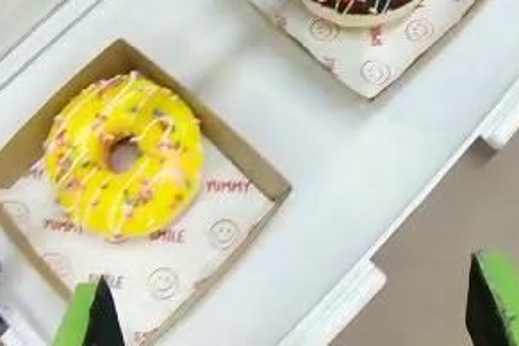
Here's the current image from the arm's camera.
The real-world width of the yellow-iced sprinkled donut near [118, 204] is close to 8.9 cm.
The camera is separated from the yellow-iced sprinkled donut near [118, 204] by 34.1 cm.
